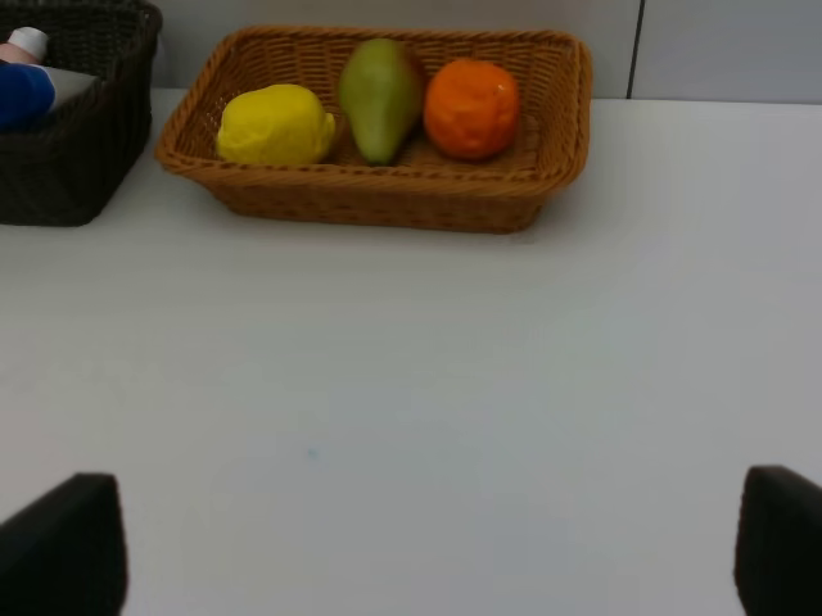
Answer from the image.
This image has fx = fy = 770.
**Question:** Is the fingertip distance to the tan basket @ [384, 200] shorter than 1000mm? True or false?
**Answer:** True

